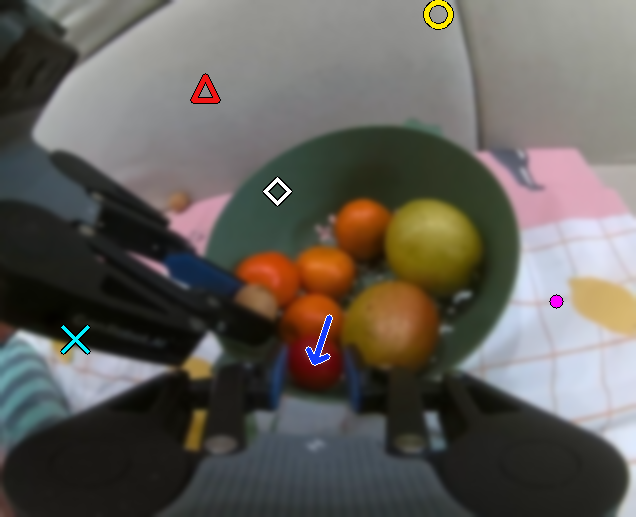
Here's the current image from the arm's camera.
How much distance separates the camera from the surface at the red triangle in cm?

32.6

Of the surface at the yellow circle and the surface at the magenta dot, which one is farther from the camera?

surface at the yellow circle

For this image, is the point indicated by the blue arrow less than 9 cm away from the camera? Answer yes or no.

no

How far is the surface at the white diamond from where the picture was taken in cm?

24.6

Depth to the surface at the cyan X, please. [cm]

7.6

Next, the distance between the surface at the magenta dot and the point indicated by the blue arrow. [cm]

16.7

